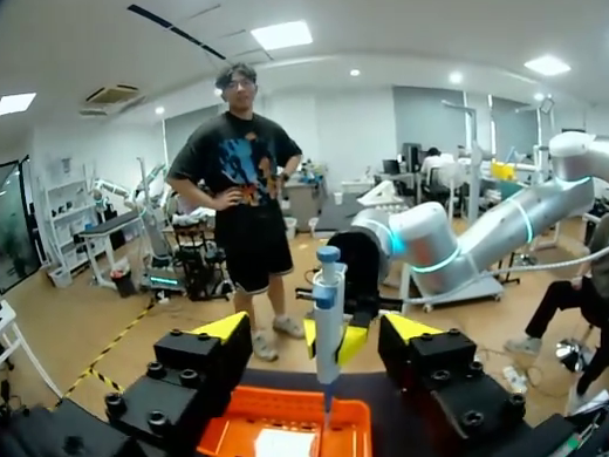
How far from the camera would you say the surface at column 223, row 183 is?
(a) 0.49 metres
(b) 1.61 metres
(c) 0.73 metres
(d) 1.09 metres
d
i need the depth for the surface at column 383, row 33
(a) 4.66 metres
(b) 22.39 metres
(c) 2.13 metres
(d) 10.22 metres
c
Which object, the surface at column 310, row 376 or the surface at column 436, row 309, has more distance to the camera?
(a) the surface at column 436, row 309
(b) the surface at column 310, row 376
a
Let me check the distance from the surface at column 383, row 33 to the surface at column 310, row 376.
(a) 6.63 metres
(b) 3.20 metres
b
How far away from the viewer does the surface at column 292, row 13 sit?
(a) 1.70 metres
(b) 4.82 metres
(c) 2.86 metres
(d) 8.11 metres
a
distance from camera to the surface at column 291, row 49?
(a) 2.62 metres
(b) 1.74 metres
a
please estimate depth for the surface at column 346, row 218
(a) 1.70 metres
(b) 1.05 metres
a
